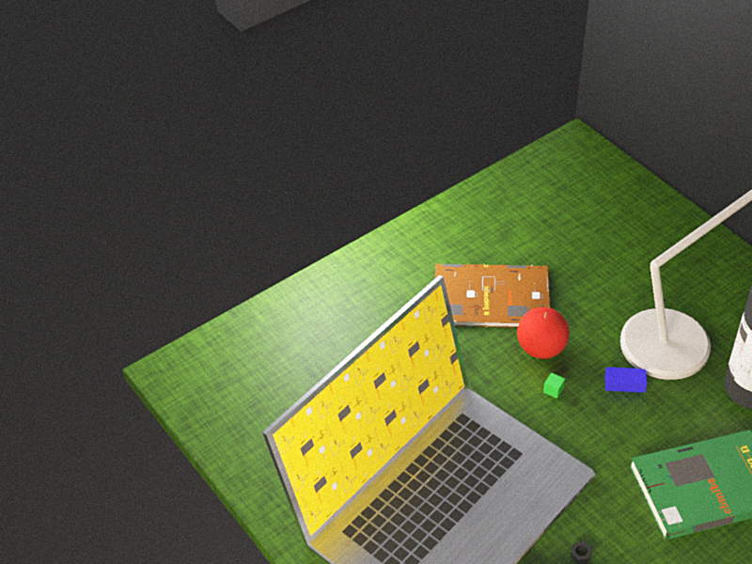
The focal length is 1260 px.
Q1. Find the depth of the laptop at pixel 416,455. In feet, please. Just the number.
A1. 5.9

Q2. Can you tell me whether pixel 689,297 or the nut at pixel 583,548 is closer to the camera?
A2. nut at pixel 583,548

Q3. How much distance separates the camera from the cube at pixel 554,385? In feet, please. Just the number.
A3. 6.1

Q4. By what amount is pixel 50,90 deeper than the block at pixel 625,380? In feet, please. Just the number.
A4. 6.3

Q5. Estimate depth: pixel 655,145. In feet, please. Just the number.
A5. 7.1

